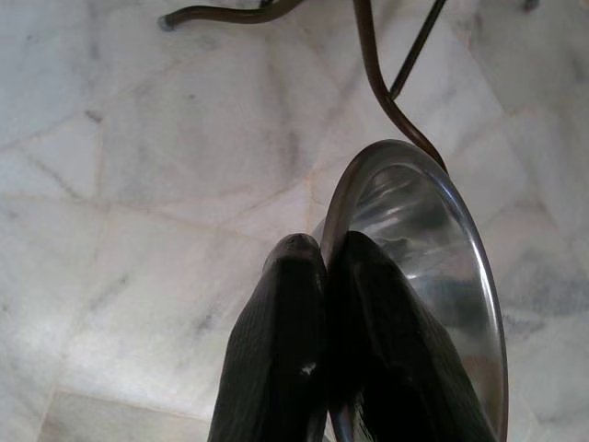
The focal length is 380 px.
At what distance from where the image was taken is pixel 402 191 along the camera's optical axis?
6.05 inches

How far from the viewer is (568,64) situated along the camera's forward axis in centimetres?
84.9

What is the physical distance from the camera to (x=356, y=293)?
70 mm

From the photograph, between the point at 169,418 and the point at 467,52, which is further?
the point at 467,52

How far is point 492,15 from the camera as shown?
2.772 ft

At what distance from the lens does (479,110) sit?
0.817 meters

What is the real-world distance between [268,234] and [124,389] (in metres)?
0.362

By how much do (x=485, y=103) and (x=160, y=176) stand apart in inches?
27.87

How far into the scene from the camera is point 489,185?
2.631ft

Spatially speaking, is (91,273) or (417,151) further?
(91,273)

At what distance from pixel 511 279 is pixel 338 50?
1.990 feet

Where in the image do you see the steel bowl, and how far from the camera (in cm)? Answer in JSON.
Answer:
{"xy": [433, 277], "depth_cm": 17.6}

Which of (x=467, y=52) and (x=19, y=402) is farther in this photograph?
(x=467, y=52)

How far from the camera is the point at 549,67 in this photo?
84.4cm

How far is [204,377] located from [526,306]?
647 mm

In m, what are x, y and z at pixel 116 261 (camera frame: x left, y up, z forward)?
(0.322, -0.074, 0.663)

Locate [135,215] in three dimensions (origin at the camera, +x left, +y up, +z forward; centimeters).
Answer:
(29.4, 1.0, 67.9)

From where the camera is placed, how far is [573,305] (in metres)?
0.766
